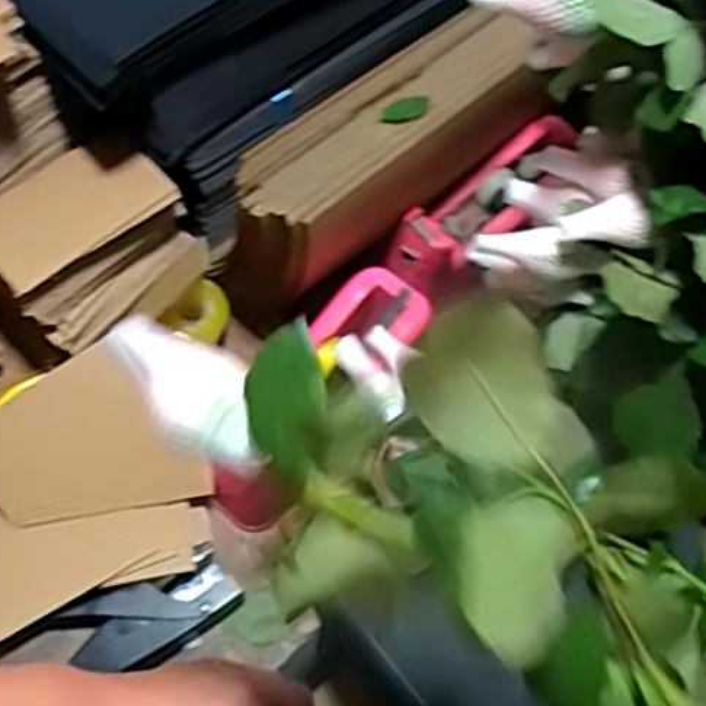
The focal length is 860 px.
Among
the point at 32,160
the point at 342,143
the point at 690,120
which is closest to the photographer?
the point at 690,120

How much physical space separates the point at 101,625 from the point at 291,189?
0.33 metres

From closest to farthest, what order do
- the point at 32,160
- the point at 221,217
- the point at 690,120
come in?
the point at 690,120, the point at 32,160, the point at 221,217

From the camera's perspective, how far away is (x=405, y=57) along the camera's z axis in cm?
63.0

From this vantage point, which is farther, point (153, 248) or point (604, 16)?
point (153, 248)

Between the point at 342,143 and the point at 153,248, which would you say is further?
the point at 153,248

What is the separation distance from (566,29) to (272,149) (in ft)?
0.70

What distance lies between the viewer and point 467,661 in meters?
0.45

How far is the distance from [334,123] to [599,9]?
0.707ft

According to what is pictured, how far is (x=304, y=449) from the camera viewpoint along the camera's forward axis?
0.969ft

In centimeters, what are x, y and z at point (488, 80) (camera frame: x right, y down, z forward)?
(10.0, -20.1, 63.1)

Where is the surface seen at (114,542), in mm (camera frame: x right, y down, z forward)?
(-171, 135, 613)

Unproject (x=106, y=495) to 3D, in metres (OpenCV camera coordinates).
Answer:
(-0.181, 0.105, 0.628)

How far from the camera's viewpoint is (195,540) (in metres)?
0.63

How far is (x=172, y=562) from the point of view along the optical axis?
618 mm

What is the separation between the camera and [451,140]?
2.065 ft

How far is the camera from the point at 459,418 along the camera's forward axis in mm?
271

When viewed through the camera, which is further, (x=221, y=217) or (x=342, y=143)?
(x=221, y=217)

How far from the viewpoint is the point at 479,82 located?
0.63m

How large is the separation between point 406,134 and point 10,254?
296 millimetres

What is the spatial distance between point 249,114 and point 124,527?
0.33 metres

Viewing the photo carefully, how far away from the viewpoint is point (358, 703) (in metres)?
0.56

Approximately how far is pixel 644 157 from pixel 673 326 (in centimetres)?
9.8
